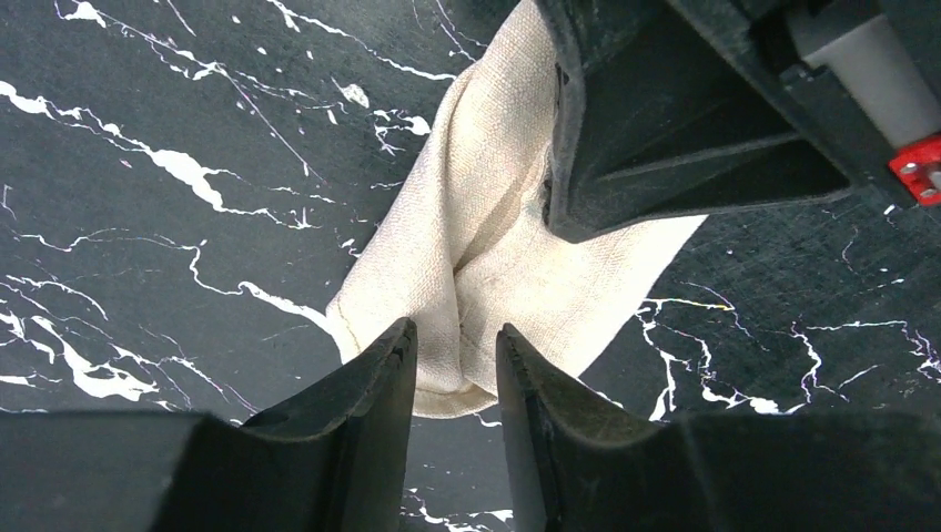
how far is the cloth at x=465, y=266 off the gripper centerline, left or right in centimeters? 0.4 cm right.
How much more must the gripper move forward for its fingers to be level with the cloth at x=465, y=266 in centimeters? 2.3 cm.
